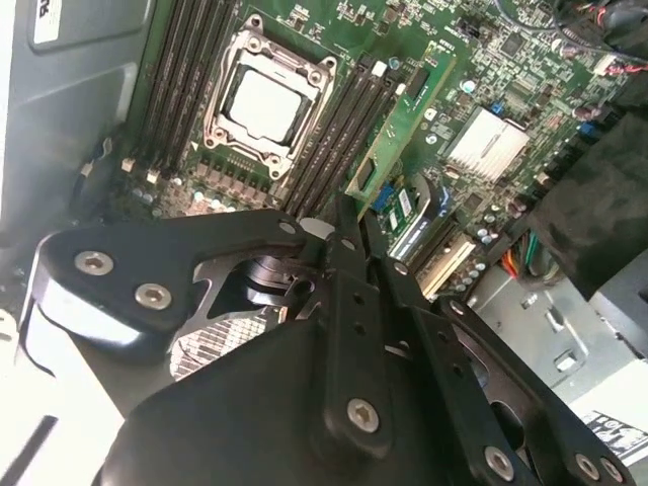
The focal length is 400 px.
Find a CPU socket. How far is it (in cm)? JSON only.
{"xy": [270, 96], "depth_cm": 28.5}
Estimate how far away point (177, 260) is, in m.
0.085
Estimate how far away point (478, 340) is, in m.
0.112
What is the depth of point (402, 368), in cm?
9.2
